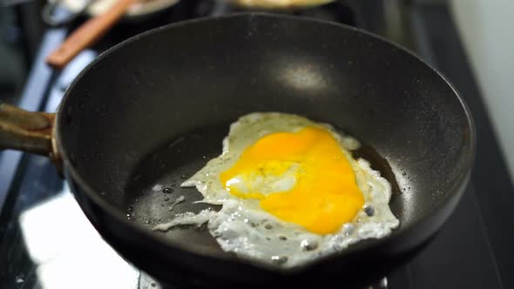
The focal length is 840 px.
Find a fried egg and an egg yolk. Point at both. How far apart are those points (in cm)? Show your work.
Fried egg: at (289, 191), depth ≈ 51.1 cm
Egg yolk: at (299, 178), depth ≈ 52.0 cm
Gap in the image plane ≈ 0.9 cm
Depth gap = 52.0 − 51.1 = 0.9 cm
Straight-line distance = √(gap in the image plane² + depth gap²) = √(0.9² + 0.9²) = 1.3 cm
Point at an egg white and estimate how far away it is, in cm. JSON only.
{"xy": [264, 225], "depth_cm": 48.8}
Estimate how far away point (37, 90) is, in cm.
63.1
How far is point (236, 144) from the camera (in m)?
0.56
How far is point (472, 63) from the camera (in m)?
0.68
